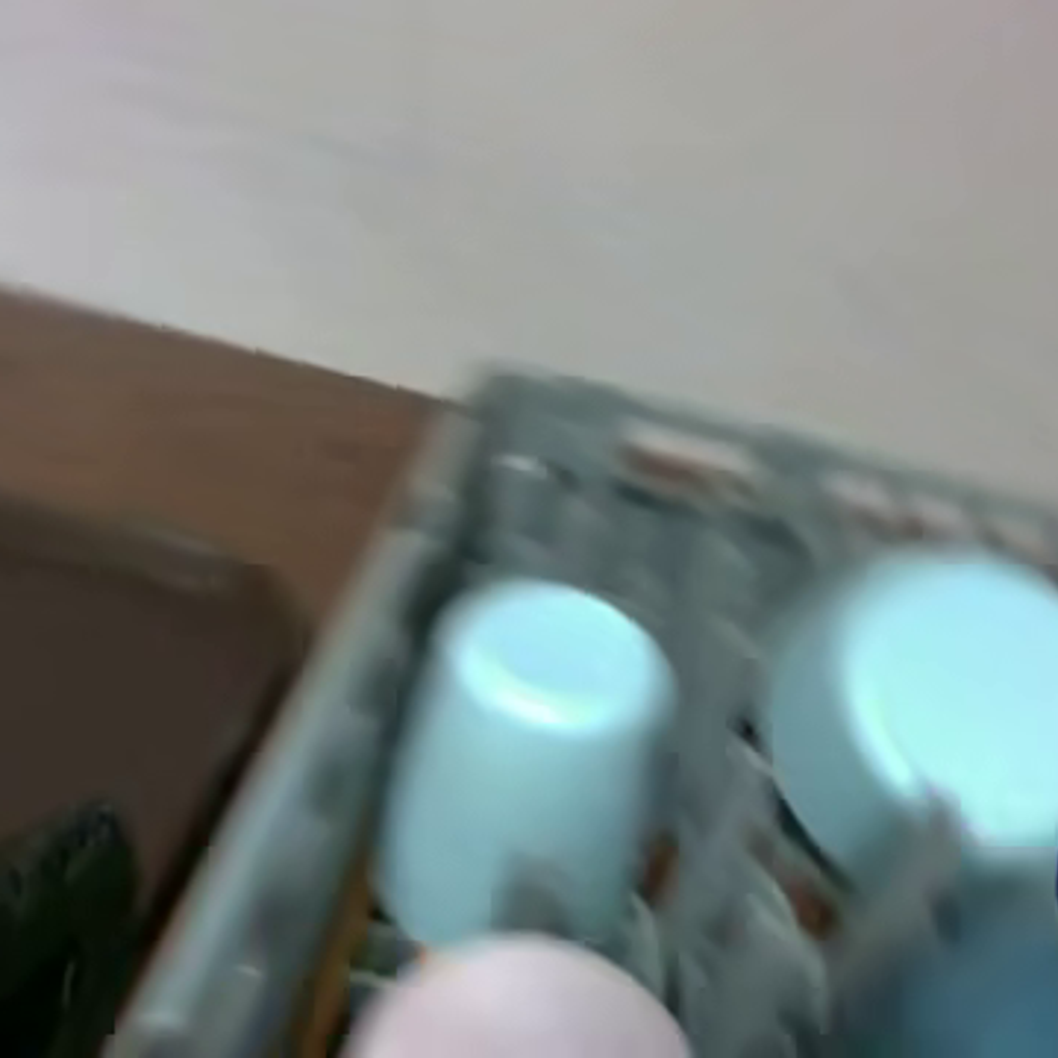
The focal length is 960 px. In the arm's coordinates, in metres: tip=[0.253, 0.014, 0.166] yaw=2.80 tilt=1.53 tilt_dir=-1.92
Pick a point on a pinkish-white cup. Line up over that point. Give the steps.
Pinkish-white cup: pixel (512, 1009)
Where the gripper would land: below the image
Error right in the image ≈ 0.004 m
Error up in the image ≈ 0.032 m
Image right, in the arm's axes = (cos(yaw), sin(yaw)) = (cos(2.80), sin(2.80)) = (-0.942, 0.335)
Image up, in the arm's axes = (-sin(yaw), cos(yaw)) = (-0.335, -0.942)
Move = error right × image right + error up × image up = 0.004 × (-0.942, 0.335) + 0.032 × (-0.335, -0.942) = (-0.014, -0.029) m
Target = tip + move = (0.253, 0.014) + (-0.014, -0.029) = (0.239, -0.015) m
Distance to move = √((-0.014)² + (-0.029)²) = 0.032 m
Lined up to begin with (within 0.02 m)? 0.032 ≥ 0.02, so no
